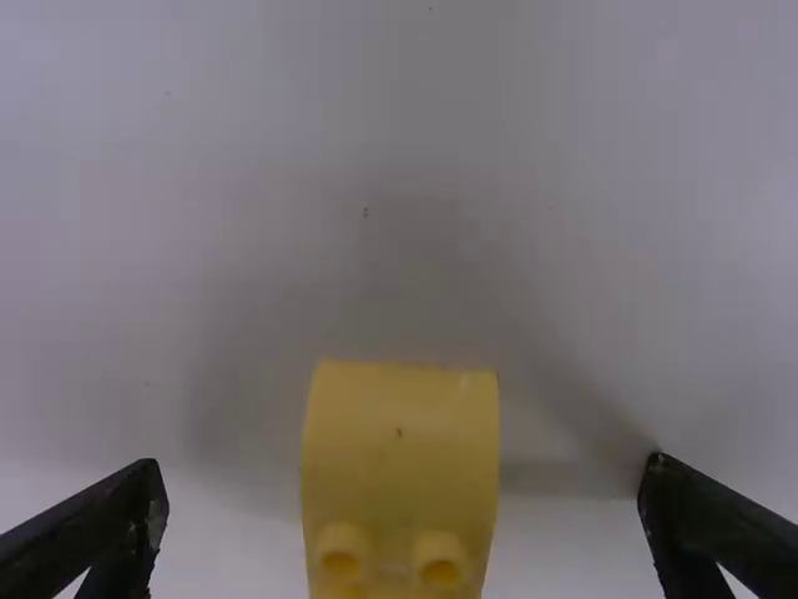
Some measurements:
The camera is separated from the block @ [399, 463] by eight centimetres.
